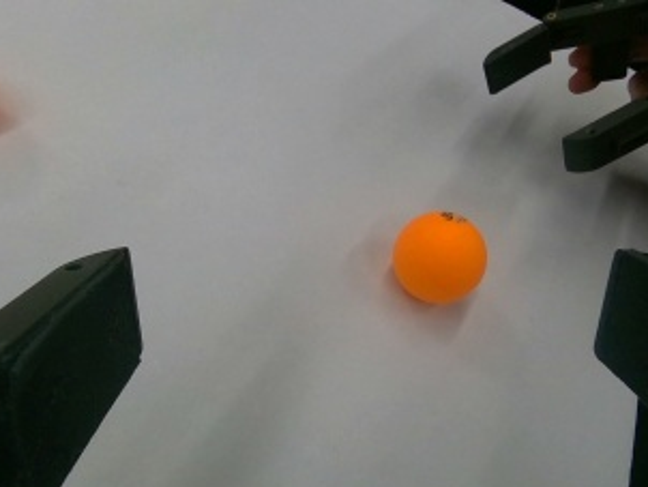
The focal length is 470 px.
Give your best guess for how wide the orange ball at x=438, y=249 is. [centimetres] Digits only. 3.7
